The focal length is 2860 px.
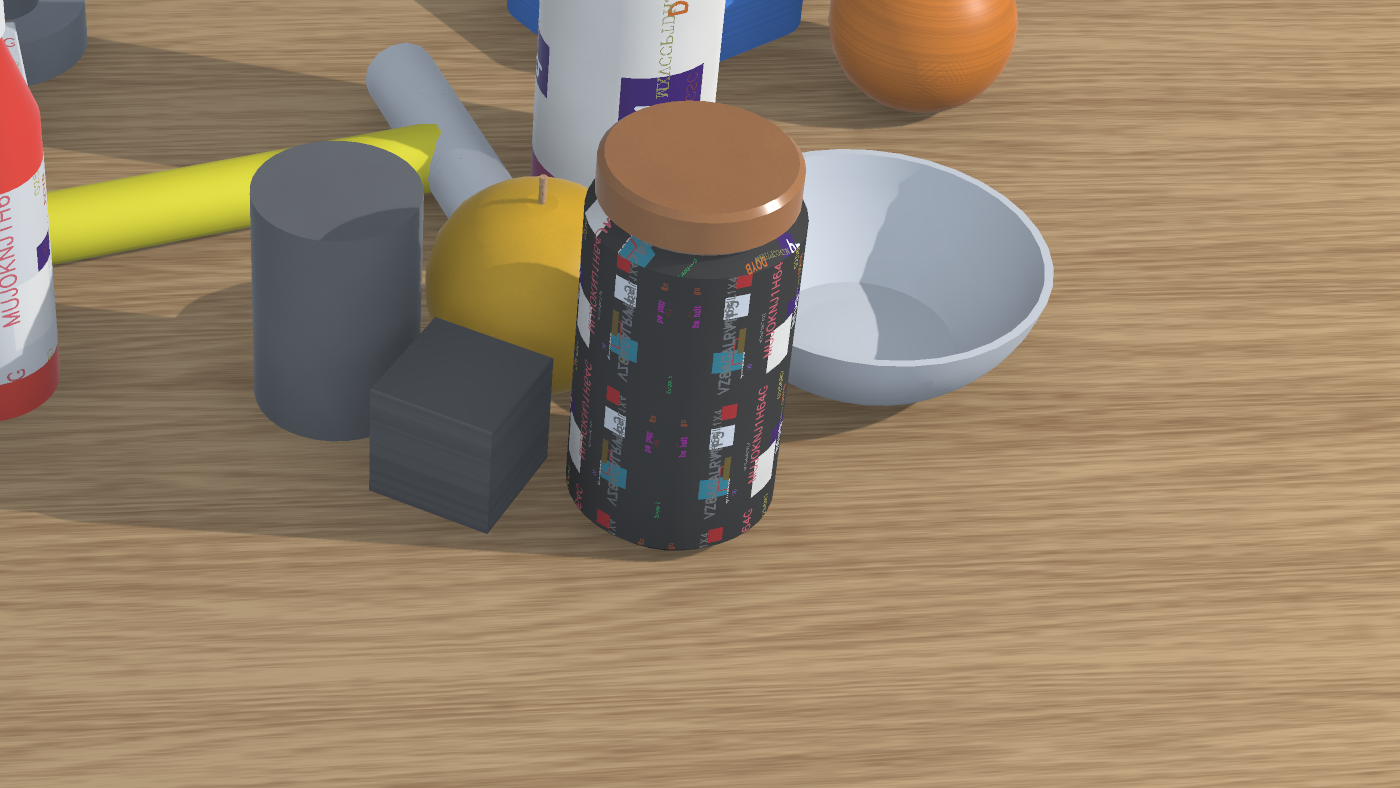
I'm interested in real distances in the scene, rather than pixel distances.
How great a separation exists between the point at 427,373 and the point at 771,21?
0.299 metres

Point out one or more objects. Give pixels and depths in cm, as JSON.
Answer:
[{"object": "cylinder", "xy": [332, 282], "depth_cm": 88.9}, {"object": "block", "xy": [460, 424], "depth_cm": 87.8}]

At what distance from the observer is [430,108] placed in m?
1.037

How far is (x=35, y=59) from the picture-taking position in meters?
1.067

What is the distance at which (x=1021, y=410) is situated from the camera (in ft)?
3.188

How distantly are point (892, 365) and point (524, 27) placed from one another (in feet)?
0.938

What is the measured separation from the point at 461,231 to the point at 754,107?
8.27 inches

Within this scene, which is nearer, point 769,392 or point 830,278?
point 769,392

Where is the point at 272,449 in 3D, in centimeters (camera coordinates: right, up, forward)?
(-13.8, -1.8, 92.5)

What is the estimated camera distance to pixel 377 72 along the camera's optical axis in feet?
3.485

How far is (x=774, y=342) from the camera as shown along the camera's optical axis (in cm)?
85.8

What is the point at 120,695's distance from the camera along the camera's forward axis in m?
0.836

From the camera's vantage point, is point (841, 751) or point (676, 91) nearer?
point (841, 751)

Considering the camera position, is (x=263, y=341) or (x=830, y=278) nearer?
(x=263, y=341)

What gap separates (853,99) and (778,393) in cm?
26.2

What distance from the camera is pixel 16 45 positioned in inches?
40.40

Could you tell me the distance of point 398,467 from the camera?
90.1cm

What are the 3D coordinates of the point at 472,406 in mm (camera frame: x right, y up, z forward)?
(-70, -4, 884)
